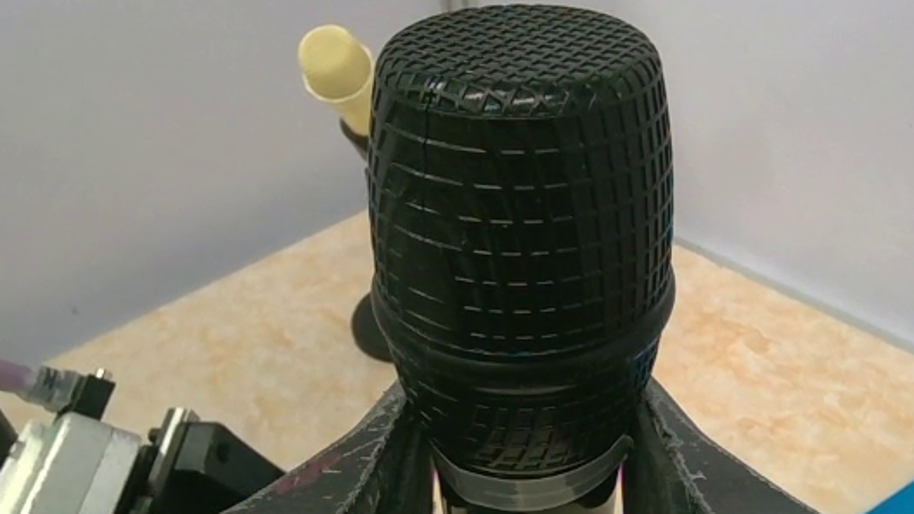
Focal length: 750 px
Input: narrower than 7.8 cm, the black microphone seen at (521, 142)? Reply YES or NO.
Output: YES
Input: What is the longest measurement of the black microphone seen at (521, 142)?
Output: 7.0 cm
